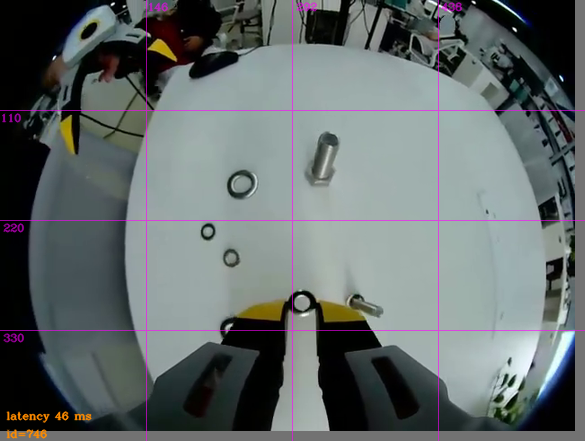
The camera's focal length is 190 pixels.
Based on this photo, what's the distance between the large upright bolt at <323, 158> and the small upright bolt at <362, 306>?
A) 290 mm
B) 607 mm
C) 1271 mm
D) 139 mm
D
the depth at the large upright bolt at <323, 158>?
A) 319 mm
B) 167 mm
B
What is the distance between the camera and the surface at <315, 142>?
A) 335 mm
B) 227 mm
B
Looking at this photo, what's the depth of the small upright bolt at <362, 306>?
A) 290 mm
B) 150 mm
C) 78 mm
B
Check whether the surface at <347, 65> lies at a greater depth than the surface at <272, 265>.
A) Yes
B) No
A
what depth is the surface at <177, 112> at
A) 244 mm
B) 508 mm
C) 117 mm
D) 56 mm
A
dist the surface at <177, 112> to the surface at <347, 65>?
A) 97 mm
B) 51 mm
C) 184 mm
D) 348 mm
D
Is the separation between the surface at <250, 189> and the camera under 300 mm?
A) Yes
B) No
A
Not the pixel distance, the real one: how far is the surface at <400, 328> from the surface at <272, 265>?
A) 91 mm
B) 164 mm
B
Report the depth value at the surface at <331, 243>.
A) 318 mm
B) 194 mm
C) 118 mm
B
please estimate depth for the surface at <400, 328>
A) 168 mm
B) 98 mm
A
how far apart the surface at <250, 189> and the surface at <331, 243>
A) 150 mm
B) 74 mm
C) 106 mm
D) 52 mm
C
